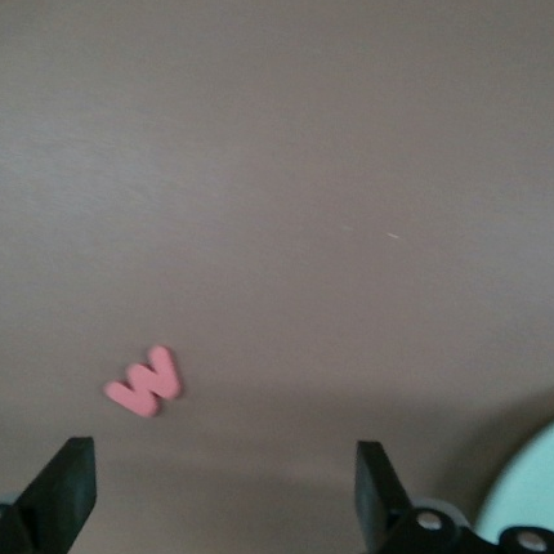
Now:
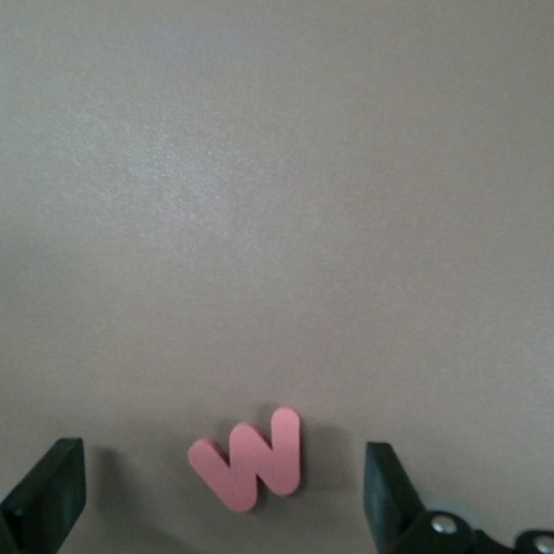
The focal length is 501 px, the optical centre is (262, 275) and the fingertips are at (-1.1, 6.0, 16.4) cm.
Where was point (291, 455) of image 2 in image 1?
[170, 373]
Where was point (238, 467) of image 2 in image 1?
[139, 390]
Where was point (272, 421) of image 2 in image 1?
[153, 357]
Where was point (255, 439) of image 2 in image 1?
[145, 371]
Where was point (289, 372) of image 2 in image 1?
[156, 325]
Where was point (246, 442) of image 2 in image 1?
[140, 374]
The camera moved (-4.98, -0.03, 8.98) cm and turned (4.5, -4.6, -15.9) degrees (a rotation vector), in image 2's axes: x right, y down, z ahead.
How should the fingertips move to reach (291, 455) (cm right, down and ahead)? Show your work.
Same point in image 1: (170, 373)
Lens distortion: small
With the camera's turn undone = (170, 373) rotated by (-4.5, 4.6, 15.9) degrees = (181, 389)
Shift in x = 181 - 291 = -110 px
Pixels from centre = 181 - 262 = -81 px
Depth = (focal length * move right - pixels from centre * move ahead) / shift = (501 * (-4.98) - (-81) * 8.98) / (-110) = (-2494.98 - (-727.38)) / (-110) = -1767.6 / (-110) = 16.1 cm
Right of the camera = (x - centre x) * depth / focal length = (291 - 262) * 16.1 / 501 = 0.9 cm
Down from the camera = (y - centre y) * depth / focal length = (455 - 275) * 16.1 / 501 = 5.8 cm
From the fingertips = (right, down, depth) - fingertips = (0.9, 5.8, 16.1) - (-1.1, 6.0, 16.4) = (2.0, -0.2, -0.3) cm
Between the fingers? maybe
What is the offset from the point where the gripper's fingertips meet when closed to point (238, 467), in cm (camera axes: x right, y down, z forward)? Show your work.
Same point in image 1: (139, 390)
Lens distortion: small
With the camera's turn undone = (139, 390) rotated by (-4.5, 4.6, 15.9) degrees = (147, 396)
Shift in x = 147 - 238 = -91 px
Pixels from centre = 147 - 262 = -115 px
Depth = (focal length * move right - pixels from centre * move ahead) / shift = (501 * (-4.98) - (-115) * 8.98) / (-91) = (-2494.98 - (-1032.7)) / (-91) = -1462.28 / (-91) = 16.1 cm
Right of the camera = (x - centre x) * depth / focal length = (238 - 262) * 16.1 / 501 = -0.8 cm
Down from the camera = (y - centre y) * depth / focal length = (467 - 275) * 16.1 / 501 = 6.2 cm
From the fingertips = (right, down, depth) - fingertips = (-0.8, 6.2, 16.1) - (-1.1, 6.0, 16.4) = (0.3, 0.2, -0.3) cm
Between the fingers? yes
